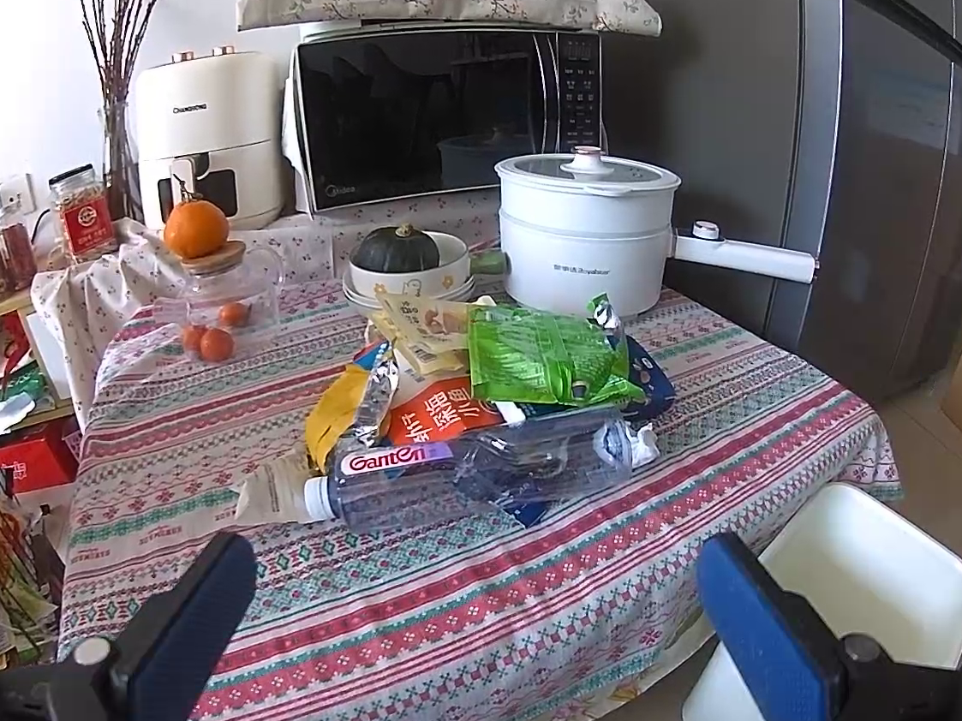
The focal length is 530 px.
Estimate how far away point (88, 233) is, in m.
0.630
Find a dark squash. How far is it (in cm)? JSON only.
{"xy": [399, 246], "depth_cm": 55.2}
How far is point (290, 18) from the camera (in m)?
0.451
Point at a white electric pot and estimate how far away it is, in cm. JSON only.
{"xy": [584, 219], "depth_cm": 48.7}
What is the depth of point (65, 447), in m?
0.794
